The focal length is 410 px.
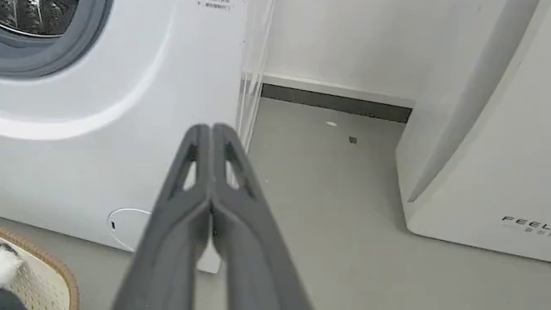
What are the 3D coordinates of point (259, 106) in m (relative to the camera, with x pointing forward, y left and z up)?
(1.031, 0.041, 0.123)

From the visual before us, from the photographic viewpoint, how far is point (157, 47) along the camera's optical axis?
1.301 feet

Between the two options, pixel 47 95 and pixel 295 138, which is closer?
pixel 47 95

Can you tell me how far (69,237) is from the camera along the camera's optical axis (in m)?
0.650

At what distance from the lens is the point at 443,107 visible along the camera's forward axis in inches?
26.71

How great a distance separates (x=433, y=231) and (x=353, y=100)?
0.370m

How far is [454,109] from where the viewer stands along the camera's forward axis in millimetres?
634

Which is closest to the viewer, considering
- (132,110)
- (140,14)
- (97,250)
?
(140,14)

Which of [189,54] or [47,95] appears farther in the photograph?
[47,95]

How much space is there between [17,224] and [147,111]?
0.405 metres

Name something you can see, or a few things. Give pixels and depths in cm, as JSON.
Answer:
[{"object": "washing machine", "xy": [21, 150], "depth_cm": 50.4}]

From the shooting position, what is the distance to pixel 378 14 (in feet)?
2.834

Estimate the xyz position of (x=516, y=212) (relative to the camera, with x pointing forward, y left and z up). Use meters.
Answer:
(0.694, -0.358, -0.084)

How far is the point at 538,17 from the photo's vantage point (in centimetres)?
48.6

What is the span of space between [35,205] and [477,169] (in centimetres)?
65.4

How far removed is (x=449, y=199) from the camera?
0.696m

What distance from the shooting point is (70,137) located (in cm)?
47.3

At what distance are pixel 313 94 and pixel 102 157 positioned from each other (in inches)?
24.88
